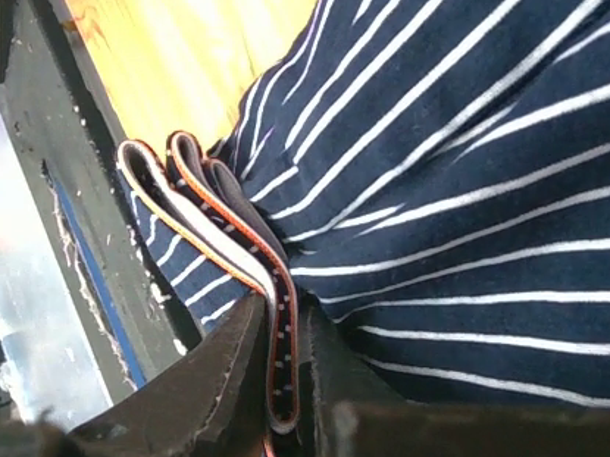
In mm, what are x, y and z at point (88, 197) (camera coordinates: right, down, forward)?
(-102, -15, 298)

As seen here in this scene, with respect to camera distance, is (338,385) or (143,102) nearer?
(338,385)

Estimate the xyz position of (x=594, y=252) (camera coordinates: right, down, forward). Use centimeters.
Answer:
(3.6, 0.3, 7.7)

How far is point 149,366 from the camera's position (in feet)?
0.927

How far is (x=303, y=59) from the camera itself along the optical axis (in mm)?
114

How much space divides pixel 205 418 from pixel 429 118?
51mm

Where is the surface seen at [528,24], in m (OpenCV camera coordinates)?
(0.026, -0.023, 0.072)

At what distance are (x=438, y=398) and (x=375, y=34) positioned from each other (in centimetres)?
5.9

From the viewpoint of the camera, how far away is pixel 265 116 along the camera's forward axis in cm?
12.8

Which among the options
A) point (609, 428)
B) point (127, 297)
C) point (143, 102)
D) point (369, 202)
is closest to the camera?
point (609, 428)

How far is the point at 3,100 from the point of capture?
0.389 meters

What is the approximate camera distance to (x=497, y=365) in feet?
0.308

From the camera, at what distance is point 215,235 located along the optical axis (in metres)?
0.138

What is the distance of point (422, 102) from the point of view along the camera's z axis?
0.281ft

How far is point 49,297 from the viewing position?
413 millimetres

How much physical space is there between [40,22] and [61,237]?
110mm

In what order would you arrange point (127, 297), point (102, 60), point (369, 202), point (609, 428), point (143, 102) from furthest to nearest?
point (127, 297) > point (102, 60) > point (143, 102) > point (369, 202) > point (609, 428)

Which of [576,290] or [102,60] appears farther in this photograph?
[102,60]

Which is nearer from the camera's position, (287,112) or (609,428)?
(609,428)

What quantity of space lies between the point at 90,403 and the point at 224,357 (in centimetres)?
31.6

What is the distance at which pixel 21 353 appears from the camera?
0.591m

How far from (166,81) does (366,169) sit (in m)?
0.117
